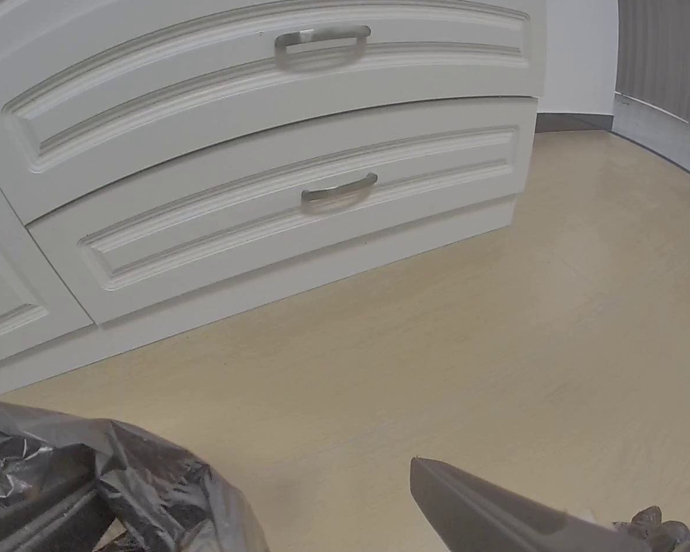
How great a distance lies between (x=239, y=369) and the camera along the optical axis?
0.385 metres

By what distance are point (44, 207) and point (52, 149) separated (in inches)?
2.79

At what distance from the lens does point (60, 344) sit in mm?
337

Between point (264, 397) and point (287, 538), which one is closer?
point (287, 538)

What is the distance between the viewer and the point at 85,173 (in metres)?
0.249

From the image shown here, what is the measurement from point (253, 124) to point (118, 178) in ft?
0.540

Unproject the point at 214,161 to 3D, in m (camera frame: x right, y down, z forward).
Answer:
(-0.143, -0.137, 0.321)

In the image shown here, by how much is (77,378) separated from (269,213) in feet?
1.410

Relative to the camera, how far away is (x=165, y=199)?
316mm

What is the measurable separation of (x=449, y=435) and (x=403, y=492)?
81 mm

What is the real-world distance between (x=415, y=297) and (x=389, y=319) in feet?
0.208

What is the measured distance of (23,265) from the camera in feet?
0.825

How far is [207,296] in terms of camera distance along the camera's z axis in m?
0.425

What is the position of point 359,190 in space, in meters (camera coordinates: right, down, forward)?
(0.023, -0.120, 0.433)

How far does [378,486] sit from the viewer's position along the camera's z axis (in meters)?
0.267

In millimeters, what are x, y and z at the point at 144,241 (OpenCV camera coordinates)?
(-247, -50, 327)

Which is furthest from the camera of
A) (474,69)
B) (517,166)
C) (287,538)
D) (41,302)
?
(517,166)

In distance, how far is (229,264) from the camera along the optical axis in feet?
1.319

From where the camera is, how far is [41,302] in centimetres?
28.7

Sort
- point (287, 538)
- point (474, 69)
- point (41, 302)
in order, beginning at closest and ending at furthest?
point (287, 538)
point (41, 302)
point (474, 69)

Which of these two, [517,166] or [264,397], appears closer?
[264,397]

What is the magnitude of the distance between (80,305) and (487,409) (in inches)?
21.83

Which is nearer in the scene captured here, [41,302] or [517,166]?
[41,302]
